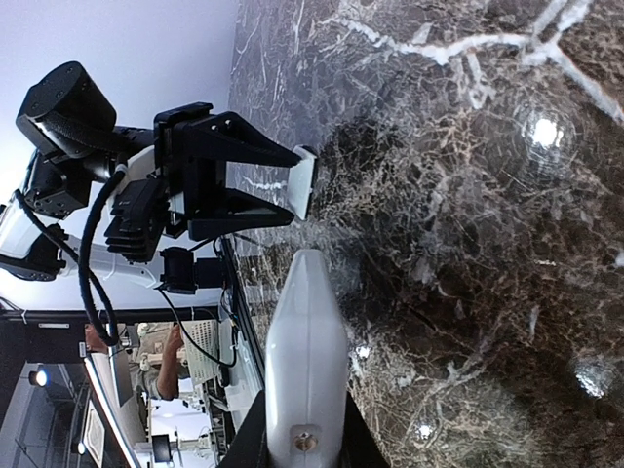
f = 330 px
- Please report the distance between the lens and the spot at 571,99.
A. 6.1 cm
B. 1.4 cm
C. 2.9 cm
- A.
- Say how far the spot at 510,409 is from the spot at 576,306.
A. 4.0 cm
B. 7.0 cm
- A.
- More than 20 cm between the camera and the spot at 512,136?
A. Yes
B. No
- B.
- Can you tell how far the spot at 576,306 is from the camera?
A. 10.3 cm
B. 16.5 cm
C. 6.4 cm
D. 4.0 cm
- C.
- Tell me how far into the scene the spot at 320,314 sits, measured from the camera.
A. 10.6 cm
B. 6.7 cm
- B.
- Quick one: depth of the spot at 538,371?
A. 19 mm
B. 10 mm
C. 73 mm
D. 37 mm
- C.
